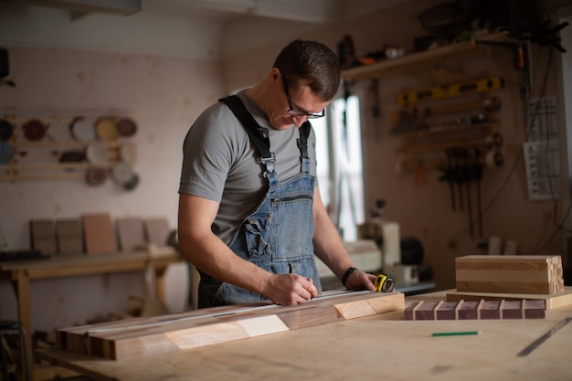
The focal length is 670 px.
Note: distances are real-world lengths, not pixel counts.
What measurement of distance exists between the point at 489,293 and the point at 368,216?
3.76 meters

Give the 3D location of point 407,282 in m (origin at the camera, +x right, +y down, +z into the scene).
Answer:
(0.75, 0.57, 4.09)

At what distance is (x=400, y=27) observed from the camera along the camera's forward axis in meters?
5.42

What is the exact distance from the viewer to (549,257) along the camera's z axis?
6.98 feet

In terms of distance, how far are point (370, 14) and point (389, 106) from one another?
834 mm

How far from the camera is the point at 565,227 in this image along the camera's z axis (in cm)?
437

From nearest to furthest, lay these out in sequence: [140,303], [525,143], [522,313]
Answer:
[522,313]
[525,143]
[140,303]

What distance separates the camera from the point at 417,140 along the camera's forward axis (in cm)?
535

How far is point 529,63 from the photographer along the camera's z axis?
440 centimetres

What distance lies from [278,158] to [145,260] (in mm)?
3982

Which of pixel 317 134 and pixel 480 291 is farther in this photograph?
pixel 317 134

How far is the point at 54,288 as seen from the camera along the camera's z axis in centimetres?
644

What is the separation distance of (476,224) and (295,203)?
299 cm

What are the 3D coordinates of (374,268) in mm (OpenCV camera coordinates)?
(541, 477, 4082)

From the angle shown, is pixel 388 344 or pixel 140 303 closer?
pixel 388 344

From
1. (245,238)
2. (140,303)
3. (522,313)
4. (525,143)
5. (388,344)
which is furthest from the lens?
(140,303)

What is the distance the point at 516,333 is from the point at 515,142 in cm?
322

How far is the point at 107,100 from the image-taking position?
22.1 feet

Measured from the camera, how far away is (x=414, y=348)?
1531 millimetres

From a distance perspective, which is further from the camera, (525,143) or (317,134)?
(317,134)

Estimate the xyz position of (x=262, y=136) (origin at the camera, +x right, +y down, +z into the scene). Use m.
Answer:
(-0.08, -0.18, 2.24)

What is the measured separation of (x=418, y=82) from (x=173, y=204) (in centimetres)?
306

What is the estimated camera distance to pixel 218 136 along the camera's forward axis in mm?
2129
